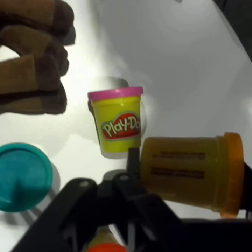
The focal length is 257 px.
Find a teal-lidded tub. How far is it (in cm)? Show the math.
Pixel: (15, 177)
Opposite edges: (15, 143), (15, 212)
Apparent span = 212 − 143 = 69 px
Real span ≈ 5.0 cm
Distance = focal length × real span / apparent span = 257 × 5.0 / 69 = 18.6 cm
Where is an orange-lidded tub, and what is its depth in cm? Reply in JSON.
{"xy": [184, 171], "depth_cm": 13.9}
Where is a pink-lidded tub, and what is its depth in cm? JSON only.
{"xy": [119, 122], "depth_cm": 21.7}
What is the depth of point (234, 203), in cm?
13.1
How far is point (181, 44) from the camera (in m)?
0.276
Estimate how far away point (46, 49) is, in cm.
22.3
